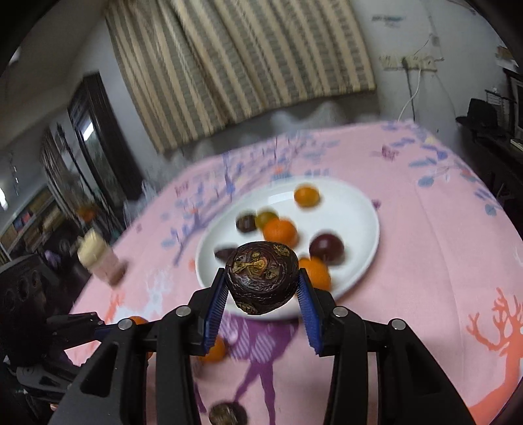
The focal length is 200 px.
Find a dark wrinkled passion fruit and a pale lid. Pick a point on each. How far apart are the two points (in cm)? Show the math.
Dark wrinkled passion fruit: at (261, 276), depth ~ 10.6 cm
Pale lid: at (97, 255), depth ~ 32.3 cm
Difference in the image plane ~ 36.1 cm
Depth difference = 32.3 - 10.6 = 21.7 cm
Total distance = sqrt(difference in the image plane**2 + depth difference**2) = sqrt(36.1**2 + 21.7**2) = 42.1 cm
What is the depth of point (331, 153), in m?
0.460
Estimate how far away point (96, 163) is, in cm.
128.9
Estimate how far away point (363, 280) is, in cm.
19.5
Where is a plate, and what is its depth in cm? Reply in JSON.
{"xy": [363, 209], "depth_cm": 24.9}
